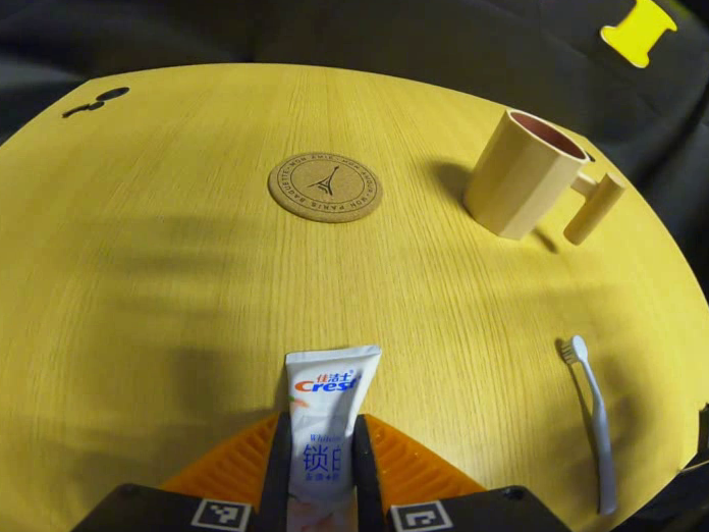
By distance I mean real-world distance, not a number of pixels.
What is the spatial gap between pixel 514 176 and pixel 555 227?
130 millimetres

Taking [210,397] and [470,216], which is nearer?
[210,397]

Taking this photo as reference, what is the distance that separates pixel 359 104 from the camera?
0.387 meters

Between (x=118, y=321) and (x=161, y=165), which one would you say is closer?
(x=118, y=321)

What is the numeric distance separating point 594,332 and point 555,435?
4.53 inches

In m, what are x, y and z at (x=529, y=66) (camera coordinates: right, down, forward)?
(0.340, -0.431, 0.445)

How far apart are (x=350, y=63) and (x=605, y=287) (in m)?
0.535

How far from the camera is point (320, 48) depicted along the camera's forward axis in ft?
1.426

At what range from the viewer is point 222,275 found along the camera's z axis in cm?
18.8

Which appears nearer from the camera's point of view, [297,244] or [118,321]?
[118,321]

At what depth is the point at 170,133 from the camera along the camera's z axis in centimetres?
27.4

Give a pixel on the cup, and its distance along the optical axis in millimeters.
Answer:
(526, 172), 211 millimeters

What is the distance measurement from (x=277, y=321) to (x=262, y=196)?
11.8cm

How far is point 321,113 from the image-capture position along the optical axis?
0.348 meters

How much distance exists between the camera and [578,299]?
24.4 cm

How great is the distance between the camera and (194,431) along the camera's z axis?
0.127m

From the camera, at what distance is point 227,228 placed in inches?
8.35

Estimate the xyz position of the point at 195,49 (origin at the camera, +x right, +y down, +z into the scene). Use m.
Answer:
(-0.254, -0.422, 0.387)
